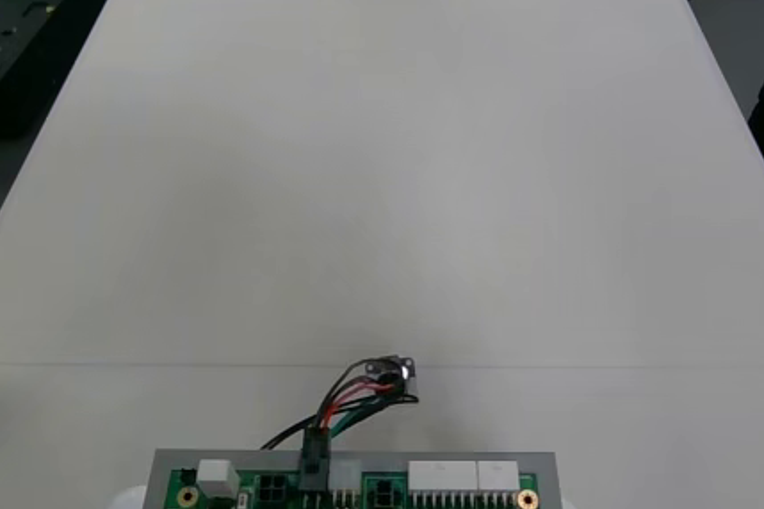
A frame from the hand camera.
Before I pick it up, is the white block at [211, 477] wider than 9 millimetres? Yes
